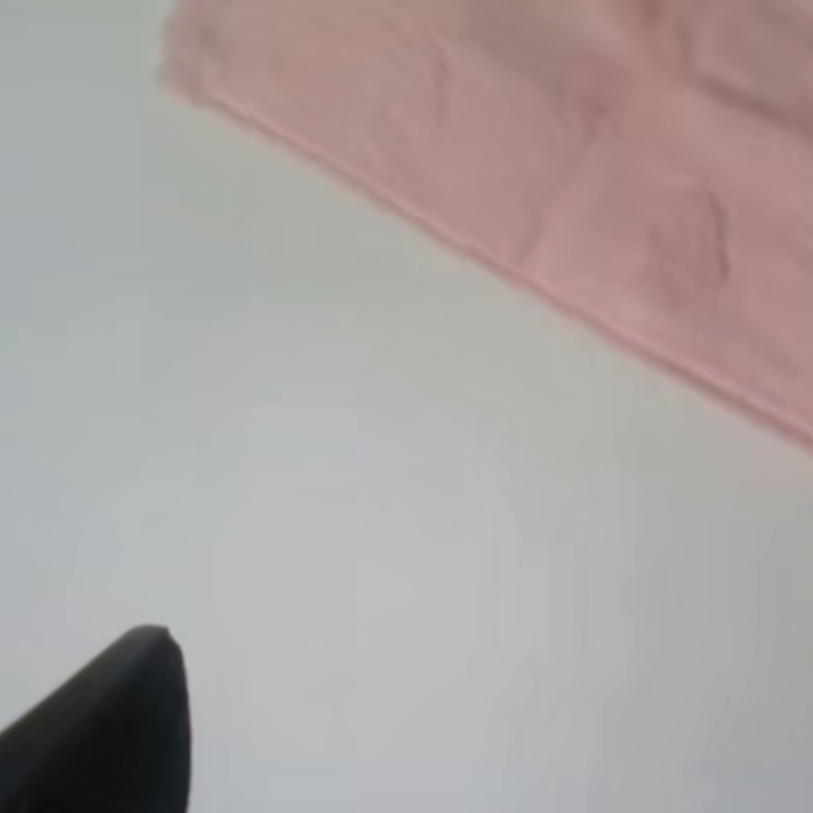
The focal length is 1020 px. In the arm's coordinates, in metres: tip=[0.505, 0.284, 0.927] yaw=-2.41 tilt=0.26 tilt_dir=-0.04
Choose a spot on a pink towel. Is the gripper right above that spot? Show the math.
Pink towel: pixel (757, 187)
Where the gripper would land: (593, 396)
Offset right in the image ≈ 0.040 m
Offset up in the image ≈ 0.054 m
Image right, in the arm's axes = (cos(yaw), sin(yaw)) = (cos(-2.41), sin(-2.41)) = (-0.744, -0.668)
Image up, in the arm's axes = (-sin(yaw), cos(yaw)) = (0.668, -0.744)
Move = offset right * image right + offset up * image up = 0.040 * (-0.744, -0.668) + 0.054 * (0.668, -0.744) = (0.006, -0.067) m
Goal = tip + move = (0.505, 0.284) + (0.006, -0.067) = (0.511, 0.217) m
Length of the move = sqrt(0.006^2 + (-0.067)^2) = 0.067 m
Lined up (within 0.02 m)? 0.067 >= 0.02, so no
